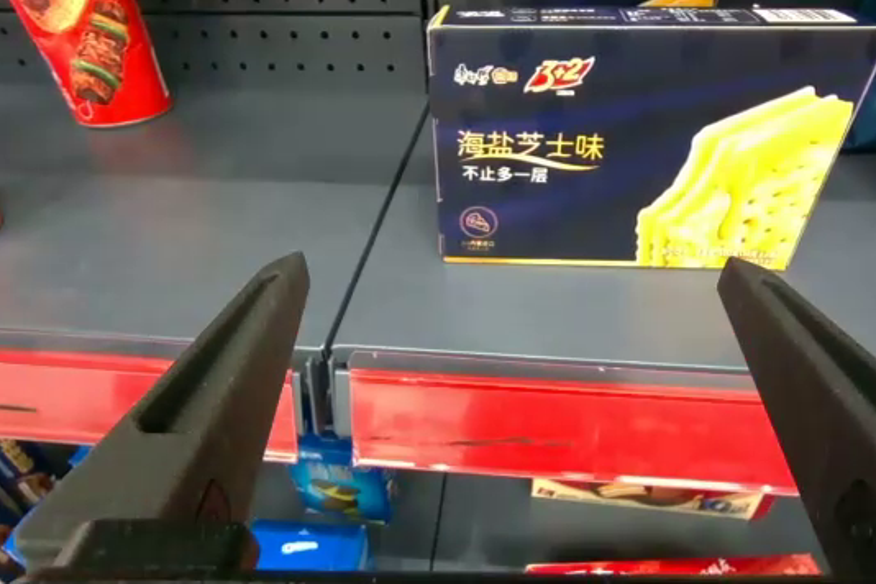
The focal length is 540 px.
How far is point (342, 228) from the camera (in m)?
0.29
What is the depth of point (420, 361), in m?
0.22
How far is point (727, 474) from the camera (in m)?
0.21
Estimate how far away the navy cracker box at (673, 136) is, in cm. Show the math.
Real size ≈ 16.3 cm
Edge pixels: (435, 134), (842, 139)
Size in the image = √((842 − 435)² + (139 − 134)²) = 407 px
Distance = focal length × real size / size in the image = 540 × 16.3 / 407 = 21.6 cm
